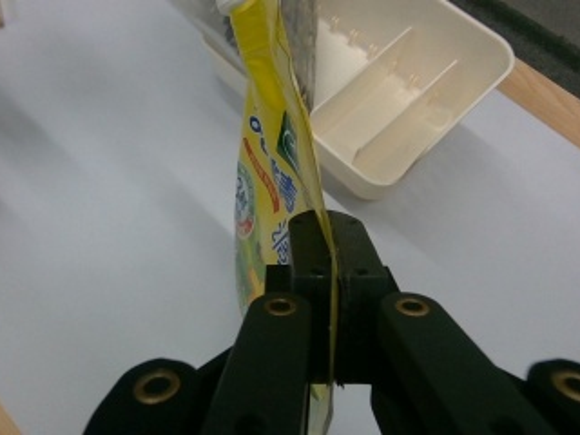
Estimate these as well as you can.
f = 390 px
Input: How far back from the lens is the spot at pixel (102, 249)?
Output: 12.8 inches, roughly.
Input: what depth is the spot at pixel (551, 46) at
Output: The depth is 47.2 inches.
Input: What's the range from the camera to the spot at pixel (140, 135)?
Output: Close to 14.3 inches.
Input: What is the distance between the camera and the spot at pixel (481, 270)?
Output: Somewhere near 12.8 inches.
